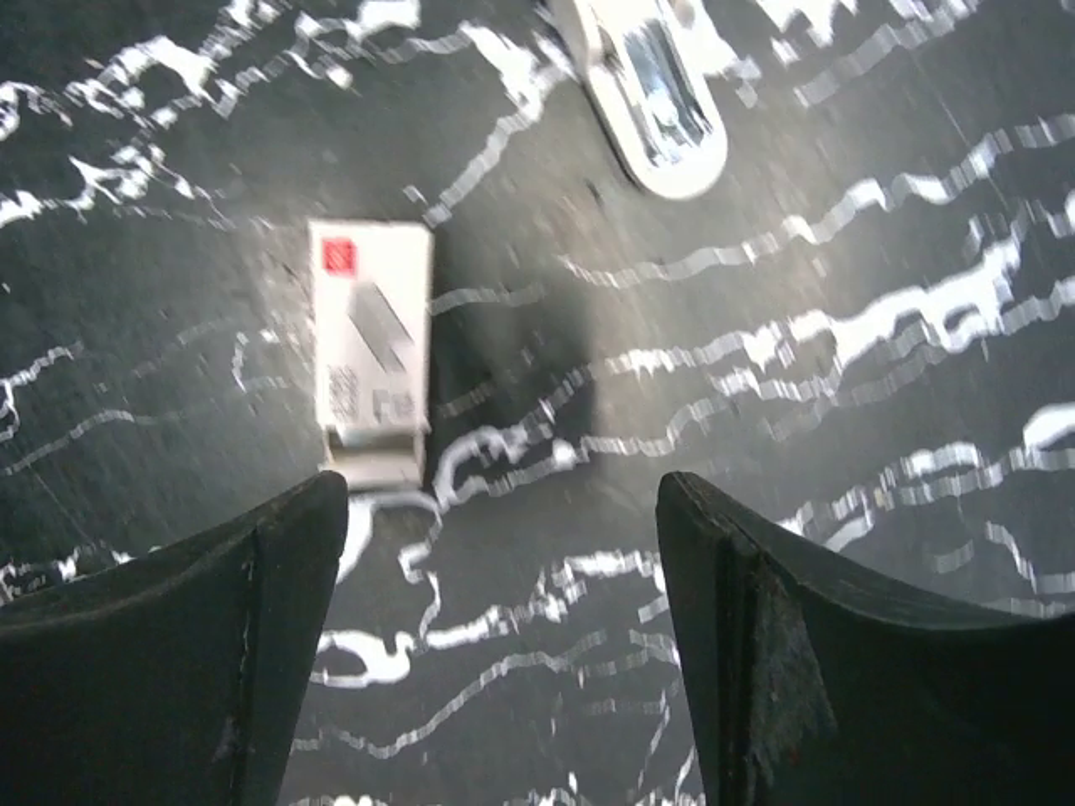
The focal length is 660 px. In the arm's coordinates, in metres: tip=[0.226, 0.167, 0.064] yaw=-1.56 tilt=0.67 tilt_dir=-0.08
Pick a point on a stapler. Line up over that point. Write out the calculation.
Stapler: at (655, 86)
Going straight down, the gripper lands at: (494, 427)
Offset right in the picture ≈ 0.043 m
Offset up in the picture ≈ 0.096 m
Picture right, in the arm's axes = (cos(yaw), sin(yaw)) = (cos(-1.56), sin(-1.56)) = (0.011, -1.000)
Picture up, in the arm's axes = (-sin(yaw), cos(yaw)) = (1.000, 0.011)
Move = offset right · picture right + offset up · picture up = 0.043 · (0.011, -1.000) + 0.096 · (1.000, 0.011) = (0.096, -0.042) m
Target = tip + move = (0.226, 0.167) + (0.096, -0.042) = (0.322, 0.125) m
Length of the move = √(0.096² + (-0.042)²) = 0.105 m
Already lined up (within 0.02 m)? 0.105 ≥ 0.02, so no
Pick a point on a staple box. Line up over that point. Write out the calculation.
Staple box: at (373, 345)
Going straight down, the gripper lands at: (494, 427)
Offset right in the picture ≈ -0.033 m
Offset up in the picture ≈ 0.028 m
Picture right, in the arm's axes = (cos(yaw), sin(yaw)) = (cos(-1.56), sin(-1.56)) = (0.011, -1.000)
Picture up, in the arm's axes = (-sin(yaw), cos(yaw)) = (1.000, 0.011)
Move = offset right · picture right + offset up · picture up = -0.033 · (0.011, -1.000) + 0.028 · (1.000, 0.011) = (0.028, 0.033) m
Target = tip + move = (0.226, 0.167) + (0.028, 0.033) = (0.254, 0.200) m
Length of the move = √(0.028² + 0.033²) = 0.043 m
Already lined up (within 0.02 m)? 0.043 ≥ 0.02, so no
